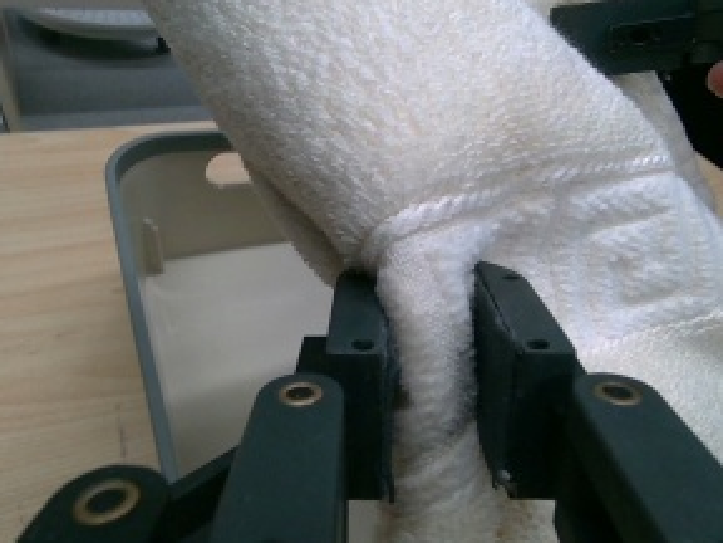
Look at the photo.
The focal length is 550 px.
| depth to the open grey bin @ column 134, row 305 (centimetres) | 22 |
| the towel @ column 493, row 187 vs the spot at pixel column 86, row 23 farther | spot at pixel column 86, row 23 |
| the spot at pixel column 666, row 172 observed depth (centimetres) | 13 |
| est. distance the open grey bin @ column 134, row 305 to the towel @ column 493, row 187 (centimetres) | 16 |
